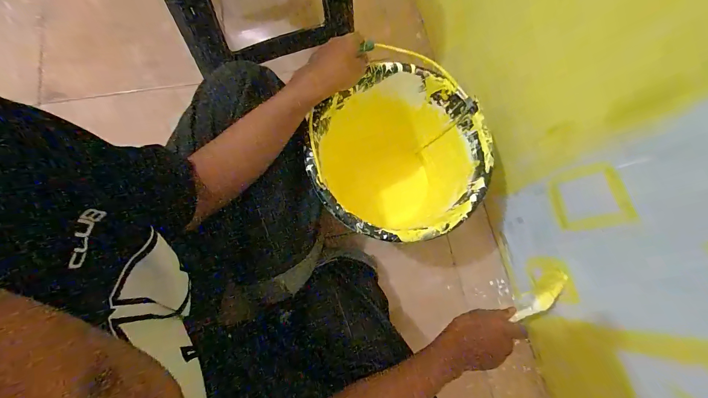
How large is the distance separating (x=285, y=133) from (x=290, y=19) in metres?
0.531

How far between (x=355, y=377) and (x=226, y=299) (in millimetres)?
198

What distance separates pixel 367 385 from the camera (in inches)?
14.86

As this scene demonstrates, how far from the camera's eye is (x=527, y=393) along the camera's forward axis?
0.556m

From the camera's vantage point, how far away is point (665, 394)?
34.2cm

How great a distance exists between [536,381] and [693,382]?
0.281m

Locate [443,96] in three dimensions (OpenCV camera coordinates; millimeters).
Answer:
(150, -172, 498)

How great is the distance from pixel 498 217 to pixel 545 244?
123mm

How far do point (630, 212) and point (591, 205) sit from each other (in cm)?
4.2

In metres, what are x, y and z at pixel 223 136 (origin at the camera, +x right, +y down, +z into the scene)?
(-0.172, -0.083, 0.394)

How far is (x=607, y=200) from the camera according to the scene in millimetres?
373

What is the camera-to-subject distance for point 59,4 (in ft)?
2.293

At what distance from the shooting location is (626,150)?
18.82 inches

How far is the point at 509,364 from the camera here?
567mm

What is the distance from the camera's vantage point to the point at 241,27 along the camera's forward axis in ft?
2.515

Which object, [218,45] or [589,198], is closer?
[589,198]

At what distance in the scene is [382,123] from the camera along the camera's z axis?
0.611 metres

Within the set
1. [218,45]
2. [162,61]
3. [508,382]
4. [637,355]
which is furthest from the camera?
[162,61]

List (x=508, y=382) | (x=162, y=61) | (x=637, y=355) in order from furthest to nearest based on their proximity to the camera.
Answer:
(x=162, y=61) > (x=508, y=382) > (x=637, y=355)

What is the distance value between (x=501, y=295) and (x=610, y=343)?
198 mm

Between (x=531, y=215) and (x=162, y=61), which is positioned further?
(x=162, y=61)

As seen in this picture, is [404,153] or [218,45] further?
[404,153]

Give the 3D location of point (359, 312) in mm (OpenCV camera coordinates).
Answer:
(9, 176, 461)
